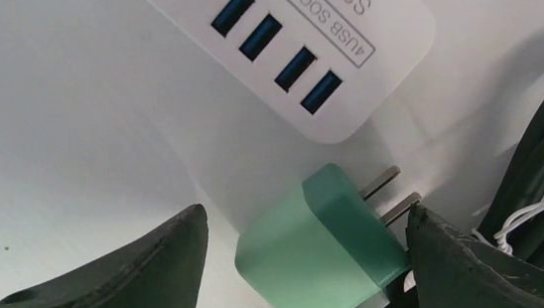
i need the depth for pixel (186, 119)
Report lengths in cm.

14.8 cm

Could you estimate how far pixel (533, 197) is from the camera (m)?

0.130 m

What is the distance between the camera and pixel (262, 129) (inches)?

5.9 in

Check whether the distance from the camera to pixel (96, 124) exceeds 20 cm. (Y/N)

N

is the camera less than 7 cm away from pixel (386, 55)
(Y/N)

N

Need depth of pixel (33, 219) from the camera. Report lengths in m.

0.158 m

